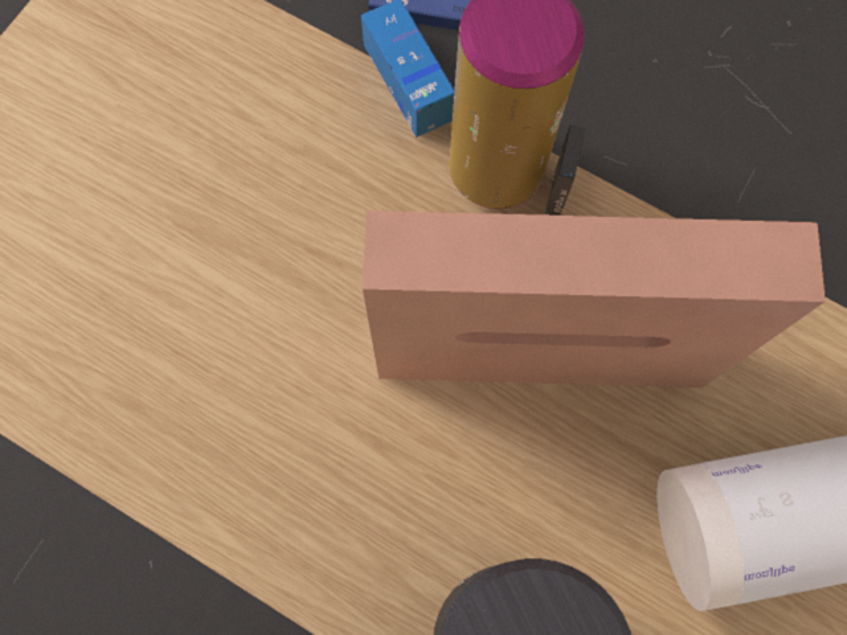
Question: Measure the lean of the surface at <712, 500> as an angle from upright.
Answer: 65°

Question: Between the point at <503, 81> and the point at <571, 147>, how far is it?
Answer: 91 millimetres

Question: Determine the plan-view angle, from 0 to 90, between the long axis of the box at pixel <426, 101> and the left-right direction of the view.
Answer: 63°

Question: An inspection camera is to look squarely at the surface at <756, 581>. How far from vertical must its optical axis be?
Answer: 46°

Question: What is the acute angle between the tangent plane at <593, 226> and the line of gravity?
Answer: 90°

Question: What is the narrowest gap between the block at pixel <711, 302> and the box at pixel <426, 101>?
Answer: 108 millimetres

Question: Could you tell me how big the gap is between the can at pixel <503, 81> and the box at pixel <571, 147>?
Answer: 6 millimetres

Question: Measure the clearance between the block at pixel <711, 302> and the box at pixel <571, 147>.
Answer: 62 millimetres

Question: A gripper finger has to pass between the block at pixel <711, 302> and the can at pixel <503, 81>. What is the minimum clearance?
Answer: 65 millimetres

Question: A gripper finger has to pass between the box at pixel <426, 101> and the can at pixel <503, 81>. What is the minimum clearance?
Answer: 11 millimetres

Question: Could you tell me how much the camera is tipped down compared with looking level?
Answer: 73°

